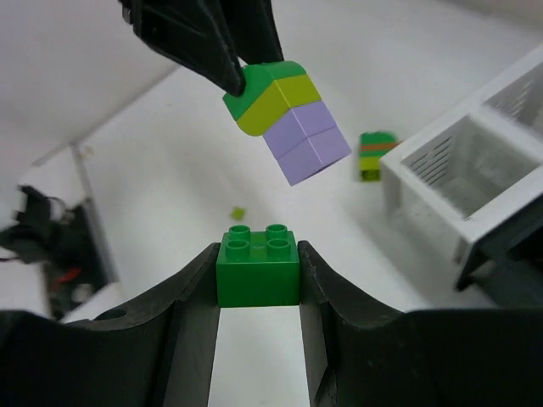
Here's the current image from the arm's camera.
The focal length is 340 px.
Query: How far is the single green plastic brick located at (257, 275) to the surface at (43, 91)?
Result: approximately 713 mm
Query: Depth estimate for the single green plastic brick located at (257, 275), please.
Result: approximately 124 mm
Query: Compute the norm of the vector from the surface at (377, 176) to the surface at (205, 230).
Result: approximately 257 mm
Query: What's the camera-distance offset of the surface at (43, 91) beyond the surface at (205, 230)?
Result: approximately 133 mm
